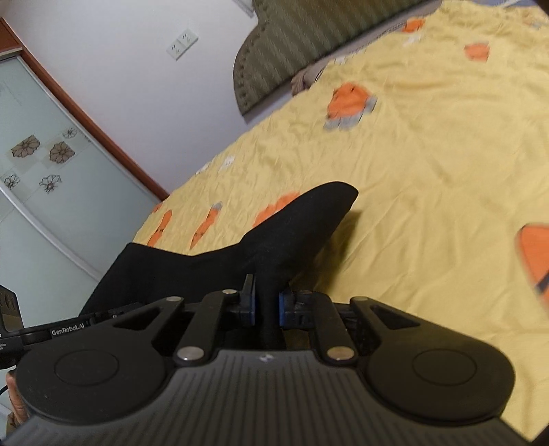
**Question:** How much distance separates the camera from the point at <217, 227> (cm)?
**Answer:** About 44.3 centimeters.

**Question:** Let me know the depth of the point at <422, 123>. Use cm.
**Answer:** About 25.2 centimeters.

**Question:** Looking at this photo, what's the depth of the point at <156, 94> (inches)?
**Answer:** About 44.0 inches.

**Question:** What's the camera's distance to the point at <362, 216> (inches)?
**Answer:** About 9.3 inches.

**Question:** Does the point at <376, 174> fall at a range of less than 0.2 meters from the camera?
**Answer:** No.

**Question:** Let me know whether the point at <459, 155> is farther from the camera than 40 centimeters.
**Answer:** No.

